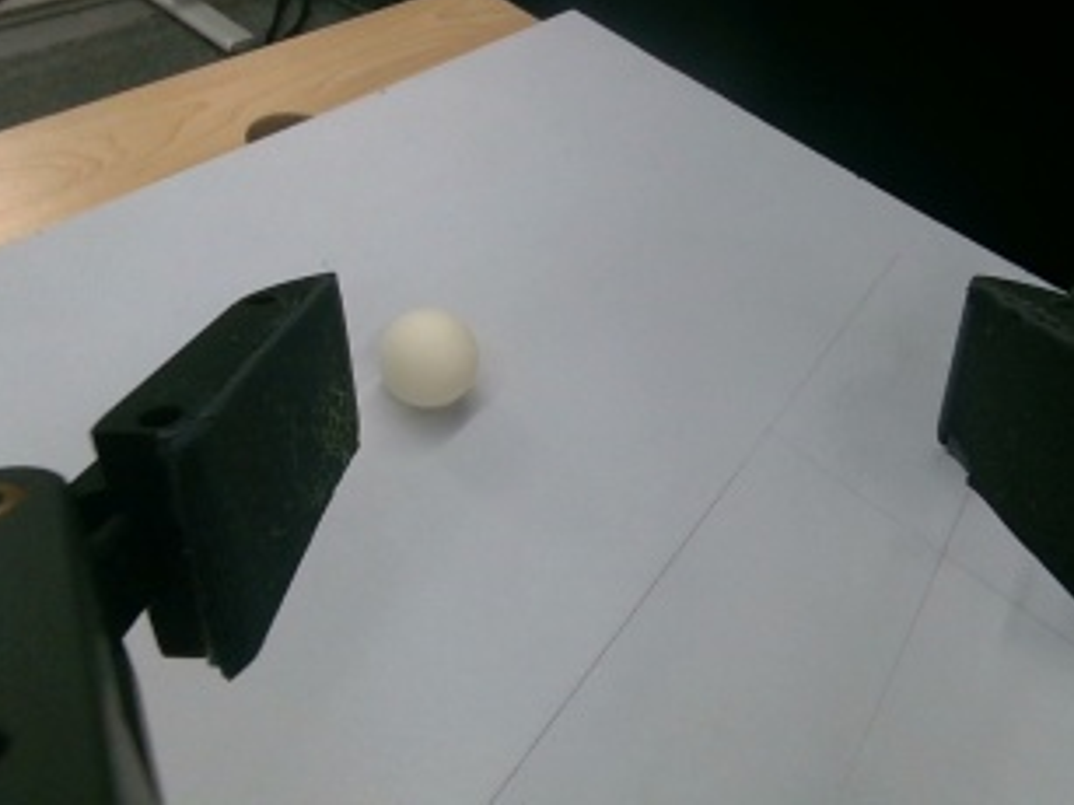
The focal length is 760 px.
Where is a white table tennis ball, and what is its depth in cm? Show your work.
Position in the image: (428, 344)
Endpoints: (430, 309), (430, 407)
Apparent size = 407 - 309 = 98 px
Real size ≈ 3.8 cm
Distance from the camera = focal length · real size / apparent size = 760 · 3.8 / 98 = 29.5 cm
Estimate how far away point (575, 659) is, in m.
0.264
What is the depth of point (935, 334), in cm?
42.9
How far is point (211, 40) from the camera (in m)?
1.599
